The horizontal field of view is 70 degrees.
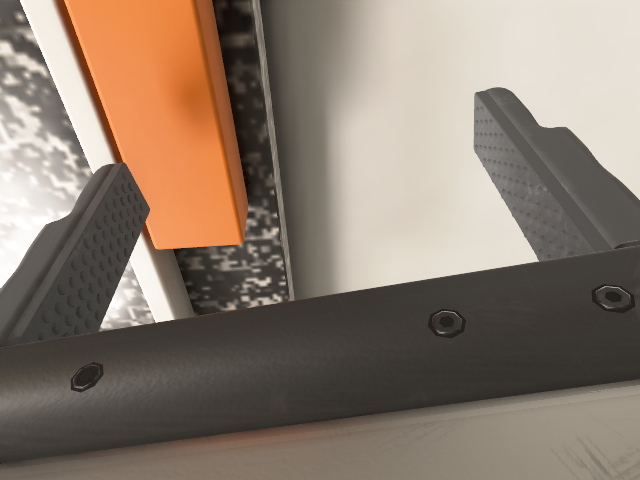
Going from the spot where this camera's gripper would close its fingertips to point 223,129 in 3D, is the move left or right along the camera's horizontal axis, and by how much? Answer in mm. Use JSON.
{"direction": "left", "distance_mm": 30}

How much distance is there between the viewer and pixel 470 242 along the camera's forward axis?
297 millimetres

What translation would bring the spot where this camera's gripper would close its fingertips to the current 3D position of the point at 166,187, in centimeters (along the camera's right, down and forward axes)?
(-5.5, 0.7, 3.3)

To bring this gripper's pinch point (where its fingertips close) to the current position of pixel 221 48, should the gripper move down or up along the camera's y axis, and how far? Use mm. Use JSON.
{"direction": "up", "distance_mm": 47}

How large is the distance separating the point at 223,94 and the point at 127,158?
0.044m

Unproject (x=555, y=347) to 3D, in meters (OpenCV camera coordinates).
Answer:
(0.028, 0.013, 0.054)

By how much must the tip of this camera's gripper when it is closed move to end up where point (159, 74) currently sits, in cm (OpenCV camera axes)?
(-4.7, -2.8, 0.5)

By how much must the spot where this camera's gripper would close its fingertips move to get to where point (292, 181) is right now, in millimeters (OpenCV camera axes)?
(-9, -5, 111)

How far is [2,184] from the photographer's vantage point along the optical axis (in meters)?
0.214

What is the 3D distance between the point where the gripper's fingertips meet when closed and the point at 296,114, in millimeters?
93

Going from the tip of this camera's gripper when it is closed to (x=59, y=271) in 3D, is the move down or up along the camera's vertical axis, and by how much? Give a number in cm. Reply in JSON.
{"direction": "down", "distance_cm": 3.5}

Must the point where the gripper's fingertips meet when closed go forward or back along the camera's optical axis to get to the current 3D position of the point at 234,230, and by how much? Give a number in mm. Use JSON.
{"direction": "forward", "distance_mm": 49}

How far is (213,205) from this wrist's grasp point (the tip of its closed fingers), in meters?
0.056

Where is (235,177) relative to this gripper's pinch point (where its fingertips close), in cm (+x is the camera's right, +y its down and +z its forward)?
(-2.9, 0.2, 4.2)

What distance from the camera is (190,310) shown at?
0.882ft

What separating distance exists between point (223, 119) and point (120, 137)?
0.124 feet

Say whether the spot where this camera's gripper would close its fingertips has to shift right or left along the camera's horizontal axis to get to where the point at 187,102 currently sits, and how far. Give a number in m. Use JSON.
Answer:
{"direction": "left", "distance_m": 0.040}

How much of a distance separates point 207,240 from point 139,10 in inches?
3.66

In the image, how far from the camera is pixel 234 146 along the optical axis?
19.5 centimetres

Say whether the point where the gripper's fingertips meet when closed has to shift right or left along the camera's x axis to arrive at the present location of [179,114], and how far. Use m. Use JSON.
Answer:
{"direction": "left", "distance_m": 0.043}
